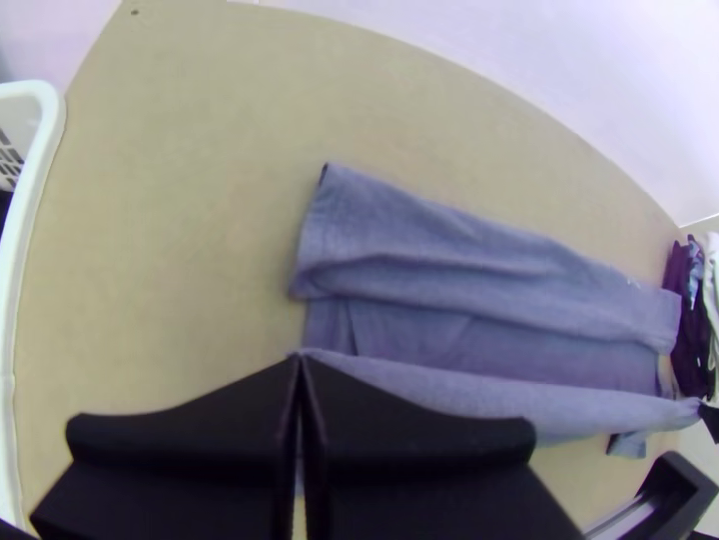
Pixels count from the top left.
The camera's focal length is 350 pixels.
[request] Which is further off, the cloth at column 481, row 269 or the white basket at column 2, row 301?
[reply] The cloth.
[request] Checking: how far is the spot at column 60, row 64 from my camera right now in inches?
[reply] Approx. 12.4 inches.
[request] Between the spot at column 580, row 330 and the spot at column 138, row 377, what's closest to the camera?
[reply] The spot at column 138, row 377.
